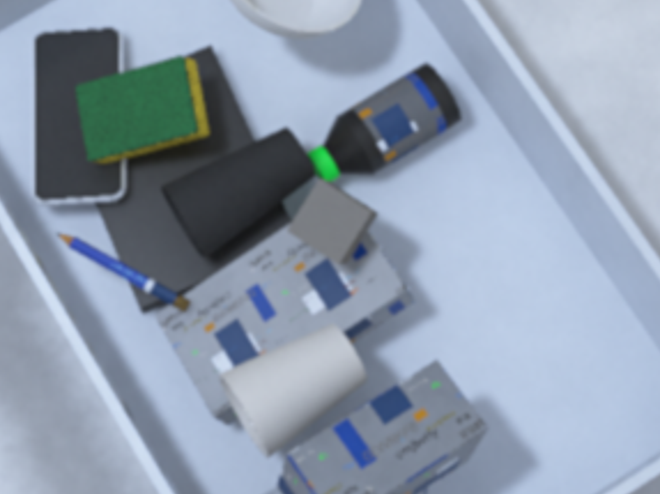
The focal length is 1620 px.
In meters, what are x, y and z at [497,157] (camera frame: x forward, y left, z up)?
(1.341, -0.138, 0.074)

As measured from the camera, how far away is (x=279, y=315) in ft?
4.083

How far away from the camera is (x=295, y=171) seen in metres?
1.260

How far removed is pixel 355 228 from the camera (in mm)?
1196

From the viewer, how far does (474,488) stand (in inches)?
50.53

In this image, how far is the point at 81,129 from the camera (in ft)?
4.280

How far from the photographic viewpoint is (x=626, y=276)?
1275 mm

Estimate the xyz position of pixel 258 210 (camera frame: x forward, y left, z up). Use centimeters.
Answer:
(126.0, 5.6, 2.9)

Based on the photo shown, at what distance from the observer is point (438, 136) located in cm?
134.4

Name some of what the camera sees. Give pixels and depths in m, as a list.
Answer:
- box (277, 306): 1.247 m
- cube (332, 221): 1.198 m
- cup (238, 189): 1.246 m

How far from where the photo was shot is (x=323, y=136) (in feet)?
4.406
